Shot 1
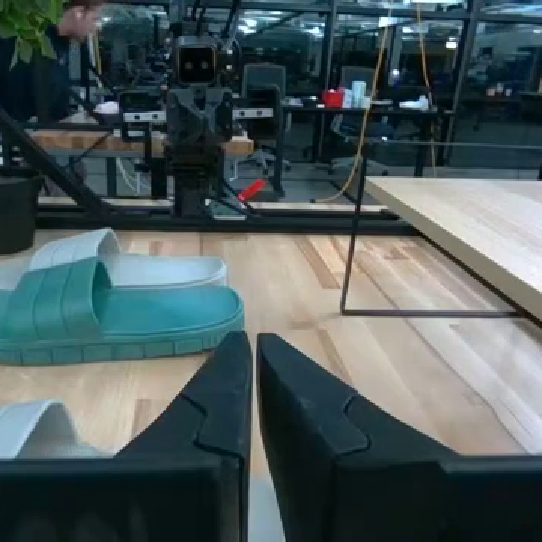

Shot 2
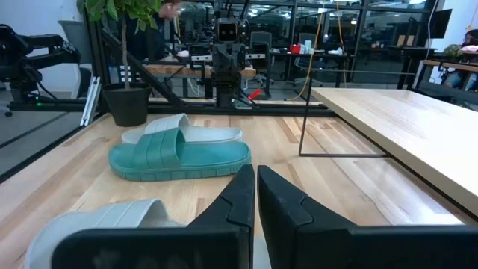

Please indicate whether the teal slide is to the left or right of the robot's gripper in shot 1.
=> Left.
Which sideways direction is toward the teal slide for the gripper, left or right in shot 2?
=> Left.
